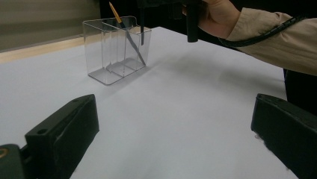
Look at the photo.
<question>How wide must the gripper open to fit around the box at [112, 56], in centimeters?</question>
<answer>About 12.9 centimetres</answer>
